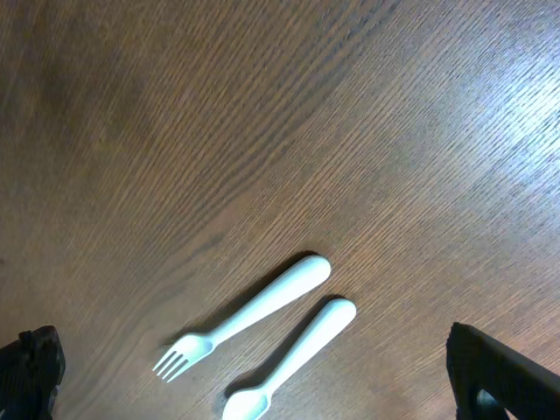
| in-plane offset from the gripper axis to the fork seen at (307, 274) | 4.0 centimetres to the right / 7.0 centimetres down |
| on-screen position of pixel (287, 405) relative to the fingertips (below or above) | below |
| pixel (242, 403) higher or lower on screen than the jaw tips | lower |
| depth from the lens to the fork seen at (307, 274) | 24.6 centimetres |
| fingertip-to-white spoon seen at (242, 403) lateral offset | 0.3 centimetres to the left |
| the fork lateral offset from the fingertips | 4.0 centimetres to the right |
